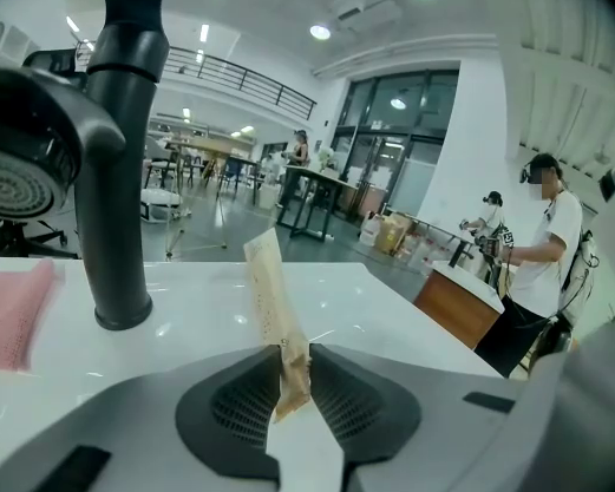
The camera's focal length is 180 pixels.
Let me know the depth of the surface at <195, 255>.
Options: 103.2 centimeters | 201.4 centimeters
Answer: 103.2 centimeters
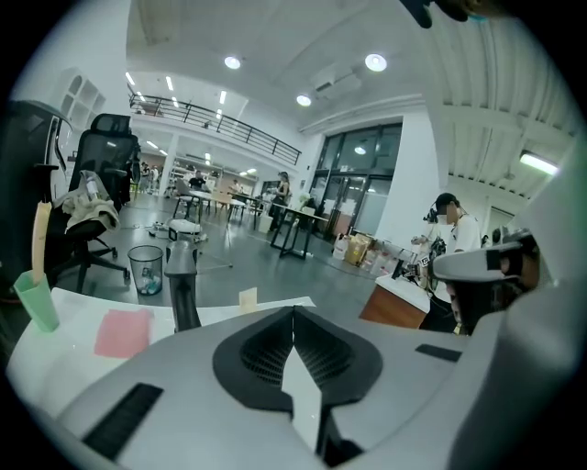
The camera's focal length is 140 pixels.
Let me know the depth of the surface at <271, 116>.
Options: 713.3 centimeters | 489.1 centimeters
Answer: 489.1 centimeters
